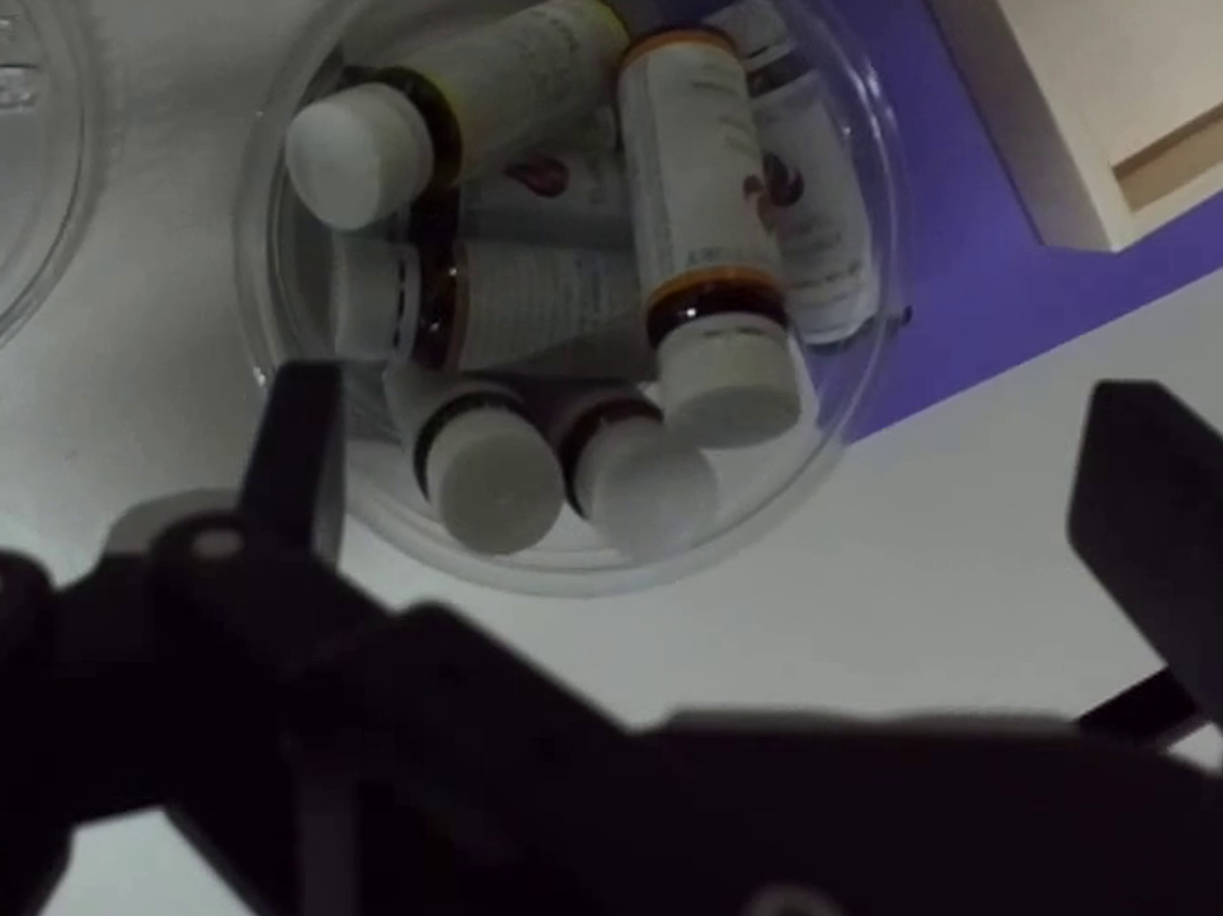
[request] To grasp the bottle at (x=698, y=183), what opening width is needed?
A: 22mm
B: 11mm
[reply] A: 22mm
[request] please estimate depth for the bottle at (x=698, y=183)
A: 643mm
B: 324mm
C: 457mm
D: 230mm
[reply] D: 230mm
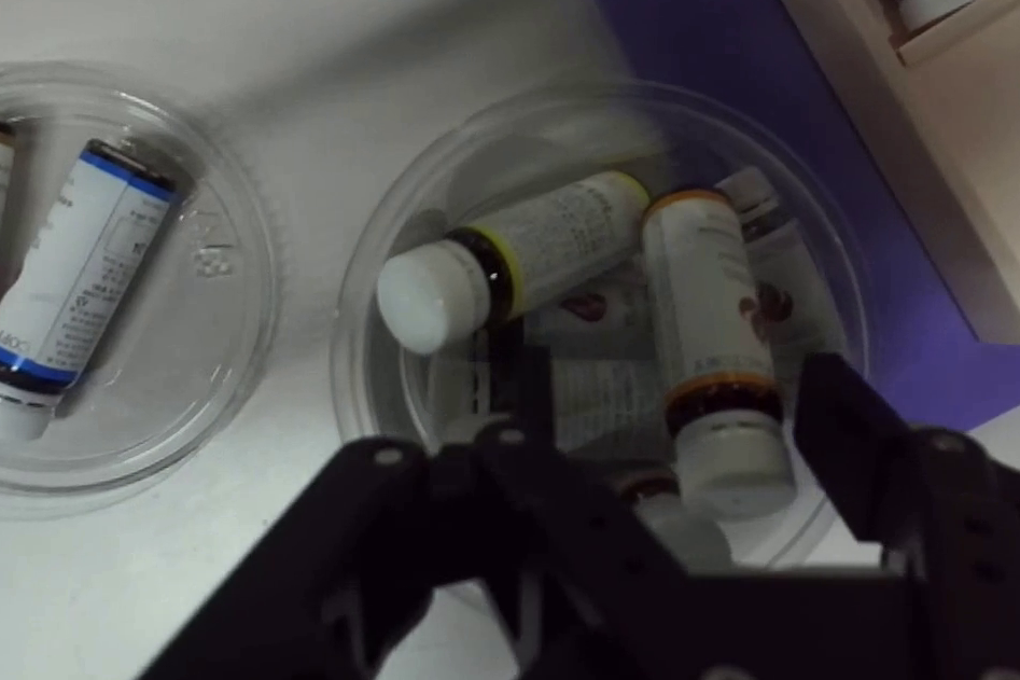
[request] To grasp the orange-banded bottle at (x=722, y=404), what opening width is needed?
A: 5mm
B: 10mm
C: 22mm
D: 49mm
[reply] C: 22mm
[request] please estimate depth for the orange-banded bottle at (x=722, y=404)
A: 252mm
B: 414mm
C: 154mm
[reply] C: 154mm
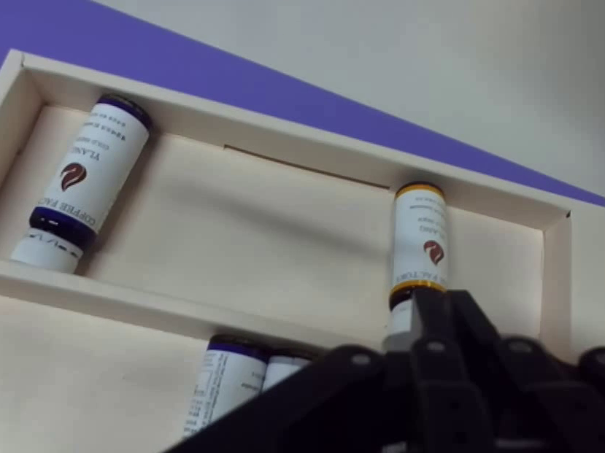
[request] please estimate depth for the bottle at (x=73, y=206)
A: 204mm
B: 333mm
C: 77mm
D: 125mm
[reply] A: 204mm
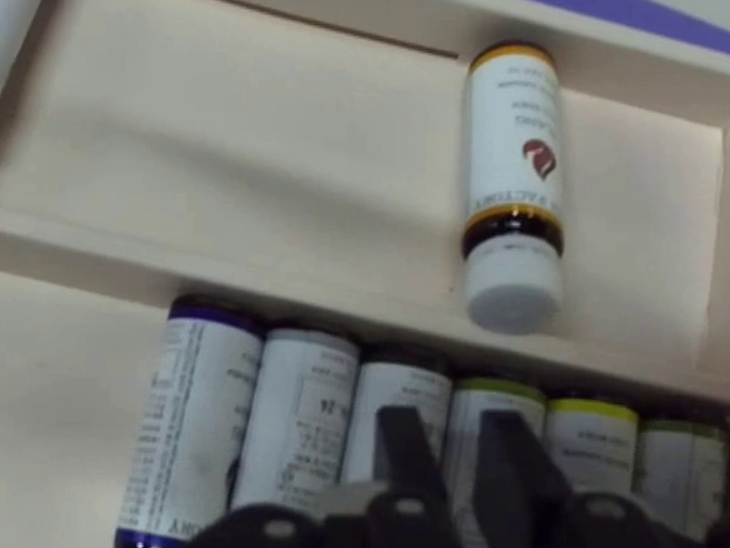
[request] please estimate depth for the orange-banded bottle at (x=516, y=152)
A: 220mm
B: 131mm
C: 370mm
[reply] A: 220mm
